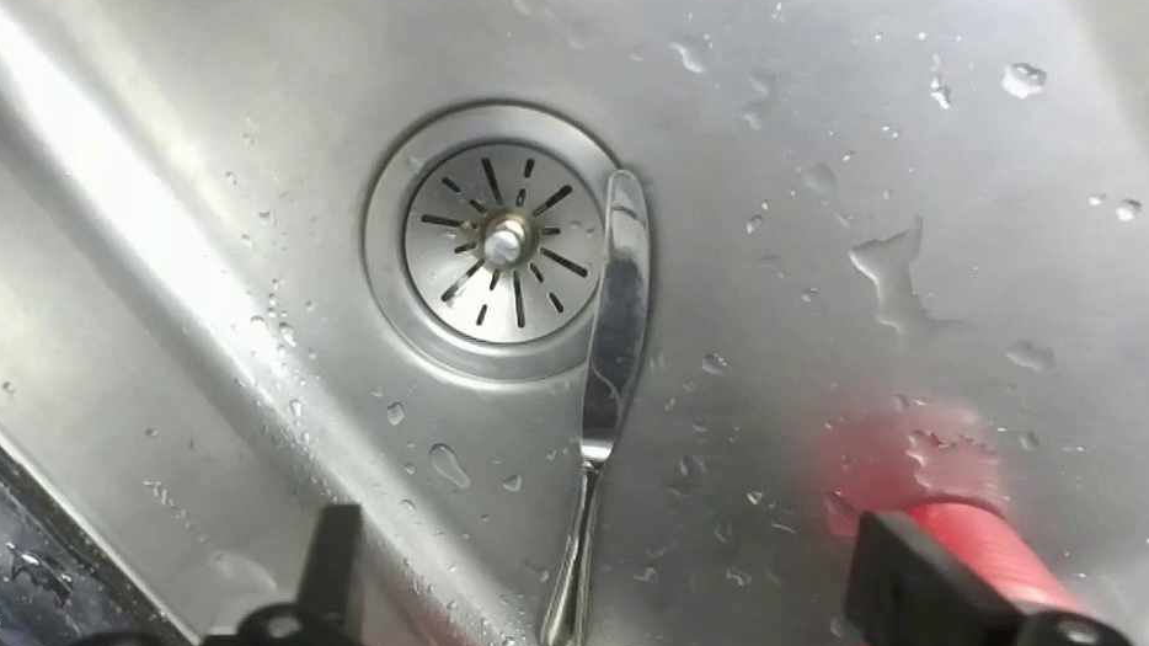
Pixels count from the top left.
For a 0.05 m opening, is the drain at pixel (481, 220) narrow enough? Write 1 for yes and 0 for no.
0

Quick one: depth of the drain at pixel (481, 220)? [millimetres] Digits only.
357

